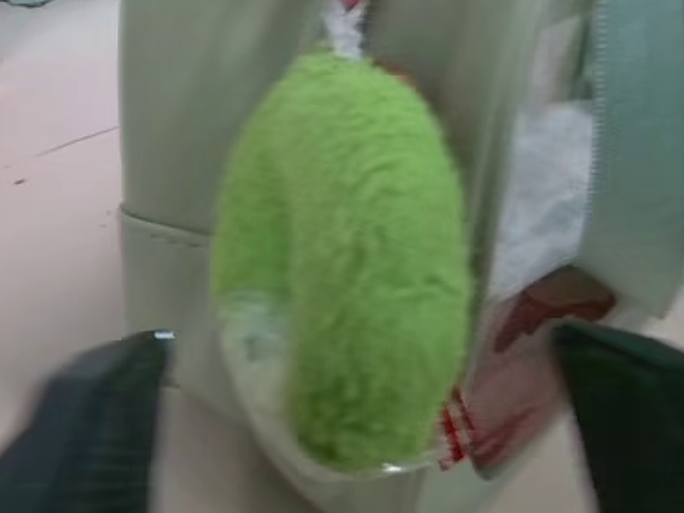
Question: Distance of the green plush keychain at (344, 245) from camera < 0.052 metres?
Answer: no

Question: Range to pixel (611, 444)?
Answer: 0.086 metres

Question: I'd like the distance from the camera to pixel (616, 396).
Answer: 0.085 metres

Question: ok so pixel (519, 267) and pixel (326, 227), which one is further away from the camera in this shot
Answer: pixel (519, 267)

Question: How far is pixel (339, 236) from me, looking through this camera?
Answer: 0.081 metres

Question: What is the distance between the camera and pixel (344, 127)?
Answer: 0.090 metres

